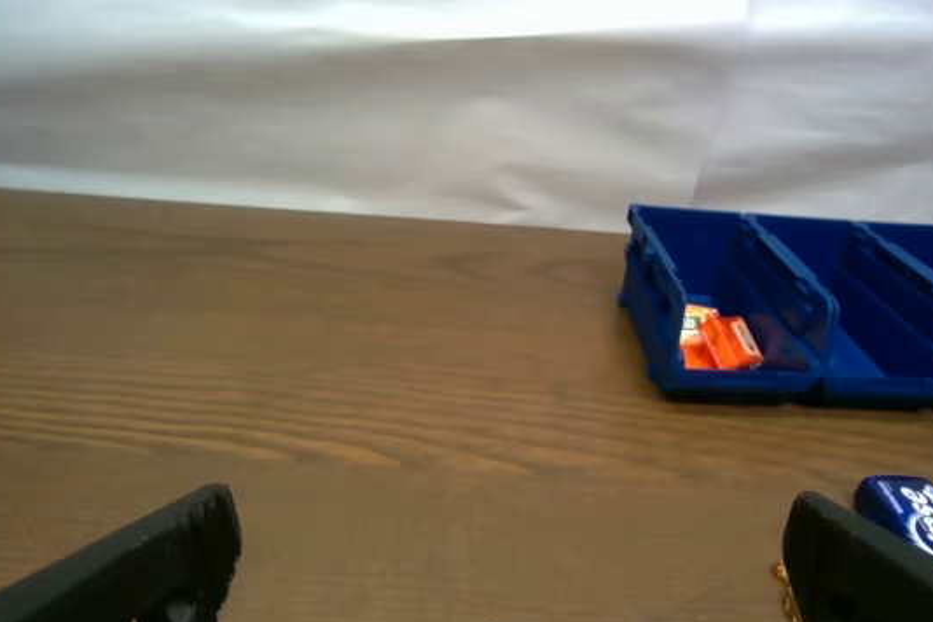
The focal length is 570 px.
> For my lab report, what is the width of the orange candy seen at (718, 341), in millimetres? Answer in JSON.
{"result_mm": 50}
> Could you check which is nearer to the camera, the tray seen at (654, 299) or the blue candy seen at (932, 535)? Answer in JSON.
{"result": "blue candy"}
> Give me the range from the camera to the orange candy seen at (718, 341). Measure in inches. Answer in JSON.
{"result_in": 15.4}
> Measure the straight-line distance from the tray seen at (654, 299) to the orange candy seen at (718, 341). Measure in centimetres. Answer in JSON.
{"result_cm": 5.3}
